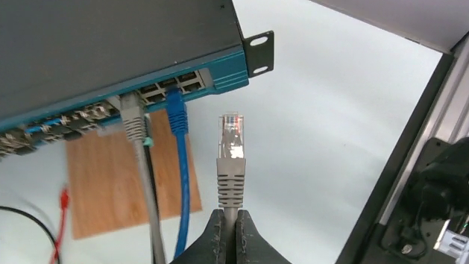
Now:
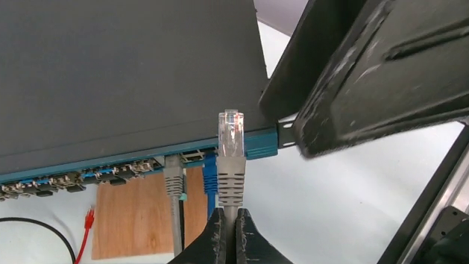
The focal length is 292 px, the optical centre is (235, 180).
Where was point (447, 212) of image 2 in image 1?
[430, 144]
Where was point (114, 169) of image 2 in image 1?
[63, 119]
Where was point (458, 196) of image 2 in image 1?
[441, 126]
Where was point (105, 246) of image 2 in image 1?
[85, 224]
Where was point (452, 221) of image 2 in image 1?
[436, 152]
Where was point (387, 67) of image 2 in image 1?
out of view
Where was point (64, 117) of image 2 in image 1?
out of view
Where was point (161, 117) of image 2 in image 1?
[109, 50]
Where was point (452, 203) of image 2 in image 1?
[436, 134]
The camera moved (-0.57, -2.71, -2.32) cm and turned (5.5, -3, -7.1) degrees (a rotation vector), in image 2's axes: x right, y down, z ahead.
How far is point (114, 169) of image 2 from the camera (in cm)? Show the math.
In image 1: (63, 119)
Lens distortion: small
Corrected for the turn = (63, 119) rotated by (-5.5, 3, 7.1) degrees = (92, 130)
Disparity in y = 130 − 169 = -39 px
Pixels from centre = 130 − 180 = -50 px
Depth = (focal length × move down − pixels from centre × move ahead) ÷ disparity = (292 × (-2.71) − (-50) × (-2.32)) ÷ (-39) = (-791.32 − 116) ÷ (-39) = -907.32 ÷ (-39) = 23.3 cm
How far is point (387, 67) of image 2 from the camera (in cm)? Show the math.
In image 1: out of view, so can't triangulate
Estimated depth ≈ 8.5 cm
